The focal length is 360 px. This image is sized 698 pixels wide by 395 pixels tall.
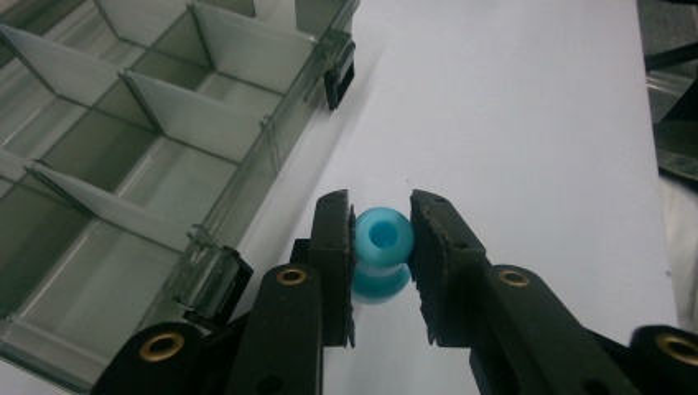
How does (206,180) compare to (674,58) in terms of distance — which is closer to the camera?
(206,180)

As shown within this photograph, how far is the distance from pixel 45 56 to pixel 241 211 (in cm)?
11.4

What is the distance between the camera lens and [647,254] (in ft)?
0.564

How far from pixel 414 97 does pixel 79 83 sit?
0.167 meters

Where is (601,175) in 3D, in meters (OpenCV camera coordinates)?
(0.136, -0.012, 0.192)

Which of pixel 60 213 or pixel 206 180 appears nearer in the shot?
pixel 60 213

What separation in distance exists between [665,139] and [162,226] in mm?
478

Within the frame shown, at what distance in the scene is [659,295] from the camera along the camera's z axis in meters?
0.163

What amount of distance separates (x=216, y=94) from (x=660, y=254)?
0.783 ft

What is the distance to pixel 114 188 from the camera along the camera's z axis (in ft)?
0.521

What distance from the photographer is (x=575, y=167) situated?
19.2 centimetres

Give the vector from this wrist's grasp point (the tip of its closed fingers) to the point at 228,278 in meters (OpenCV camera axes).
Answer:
(-0.052, 0.021, 0.012)

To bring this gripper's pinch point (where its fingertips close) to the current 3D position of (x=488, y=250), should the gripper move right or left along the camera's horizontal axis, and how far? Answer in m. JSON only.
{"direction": "right", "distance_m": 0.055}

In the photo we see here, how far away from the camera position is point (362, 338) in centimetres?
14.5

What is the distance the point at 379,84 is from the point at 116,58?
0.149m

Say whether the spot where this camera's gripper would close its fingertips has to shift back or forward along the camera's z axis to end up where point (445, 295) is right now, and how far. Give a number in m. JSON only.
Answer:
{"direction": "back", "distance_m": 0.041}

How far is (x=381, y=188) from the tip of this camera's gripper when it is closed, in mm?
64

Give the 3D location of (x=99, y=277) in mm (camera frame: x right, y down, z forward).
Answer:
(-101, 32, 144)

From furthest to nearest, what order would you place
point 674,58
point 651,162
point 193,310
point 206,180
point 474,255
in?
point 674,58, point 651,162, point 206,180, point 193,310, point 474,255

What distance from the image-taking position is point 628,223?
0.587 ft

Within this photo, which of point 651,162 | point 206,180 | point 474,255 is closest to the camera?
point 474,255

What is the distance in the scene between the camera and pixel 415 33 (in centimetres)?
23.1

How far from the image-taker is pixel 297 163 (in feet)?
0.586

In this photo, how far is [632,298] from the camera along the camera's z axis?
0.161 m

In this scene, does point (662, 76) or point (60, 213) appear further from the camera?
point (662, 76)

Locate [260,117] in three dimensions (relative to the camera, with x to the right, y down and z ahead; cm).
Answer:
(-3.4, -3.0, 13.6)

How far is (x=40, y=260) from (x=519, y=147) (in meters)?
0.226
